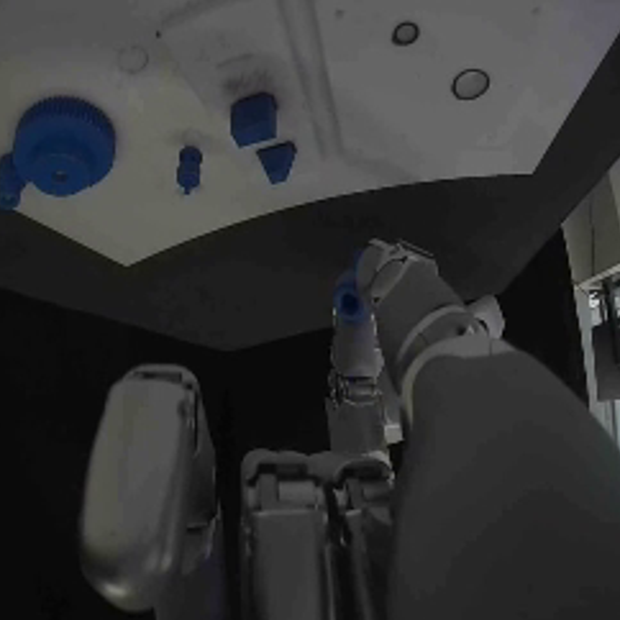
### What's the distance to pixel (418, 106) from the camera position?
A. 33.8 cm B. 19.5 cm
B

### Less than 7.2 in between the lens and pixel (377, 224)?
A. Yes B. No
B

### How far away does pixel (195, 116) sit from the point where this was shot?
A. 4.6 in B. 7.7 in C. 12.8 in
B

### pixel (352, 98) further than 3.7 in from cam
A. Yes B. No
A

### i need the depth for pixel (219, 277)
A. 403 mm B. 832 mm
A

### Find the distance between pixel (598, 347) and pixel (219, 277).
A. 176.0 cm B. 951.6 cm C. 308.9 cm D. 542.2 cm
A

